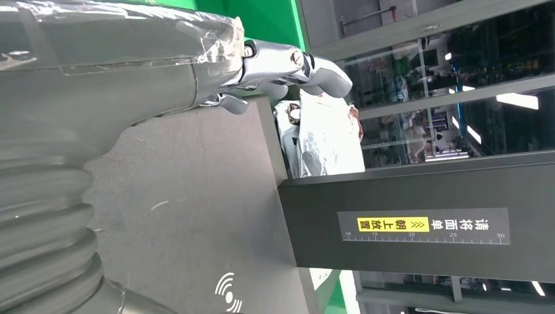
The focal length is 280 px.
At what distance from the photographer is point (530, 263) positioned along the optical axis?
33.2cm

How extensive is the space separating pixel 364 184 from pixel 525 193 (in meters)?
0.180

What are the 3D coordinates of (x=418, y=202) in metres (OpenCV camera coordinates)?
(0.186, 0.063, 0.371)

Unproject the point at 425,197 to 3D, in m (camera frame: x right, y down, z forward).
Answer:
(0.193, 0.056, 0.366)

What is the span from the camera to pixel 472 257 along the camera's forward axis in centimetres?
35.7

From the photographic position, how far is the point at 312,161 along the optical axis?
523 mm

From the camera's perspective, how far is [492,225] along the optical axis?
1.113ft

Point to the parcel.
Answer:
[324, 134]

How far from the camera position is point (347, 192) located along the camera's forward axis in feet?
1.352

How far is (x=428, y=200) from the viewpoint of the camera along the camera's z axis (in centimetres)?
36.5

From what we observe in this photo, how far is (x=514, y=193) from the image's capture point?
0.322 metres

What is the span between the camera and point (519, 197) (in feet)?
1.053
